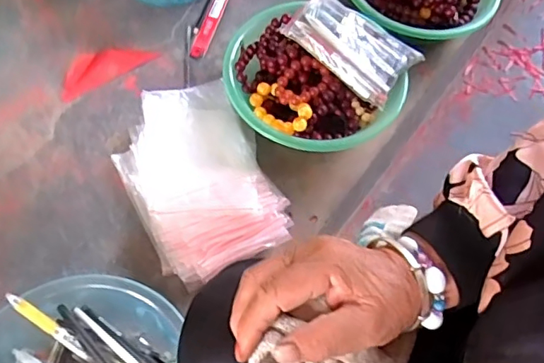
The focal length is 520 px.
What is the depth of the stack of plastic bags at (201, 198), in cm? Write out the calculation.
Edges: (145, 91), (234, 262)
Real size ≈ 24.0 cm
Size in pixels = √((234 − 145)² + (262 − 91)²) = 193 px
Distance = focal length × real size ÷ size in pixels = 520 × 24.0 ÷ 193 = 64.7 cm
